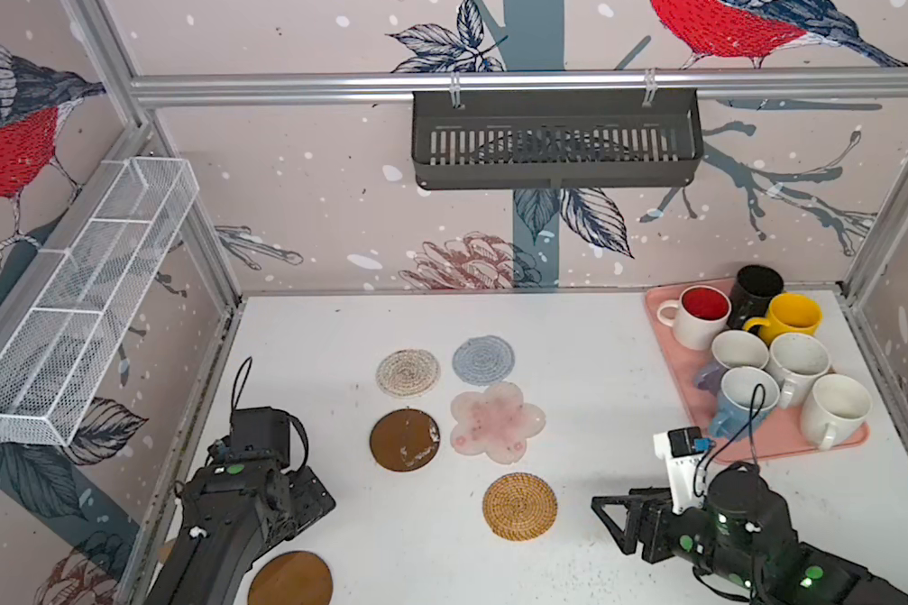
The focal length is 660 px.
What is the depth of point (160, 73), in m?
0.950
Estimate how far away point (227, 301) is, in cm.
125.5
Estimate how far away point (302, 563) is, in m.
0.895
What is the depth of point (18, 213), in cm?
76.9
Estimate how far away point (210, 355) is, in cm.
121.1
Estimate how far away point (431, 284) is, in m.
1.270
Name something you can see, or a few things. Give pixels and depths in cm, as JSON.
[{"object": "beige woven round coaster", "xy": [408, 372], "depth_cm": 111.1}, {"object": "pink flower resin coaster", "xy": [495, 419], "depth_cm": 105.6}, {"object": "dark brown scratched round coaster", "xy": [401, 439], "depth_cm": 102.2}, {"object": "blue woven round coaster", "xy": [472, 360], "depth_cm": 112.4}, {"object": "black mug", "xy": [755, 287], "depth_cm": 111.7}, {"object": "white mesh wire shelf", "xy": [69, 319], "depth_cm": 77.6}]
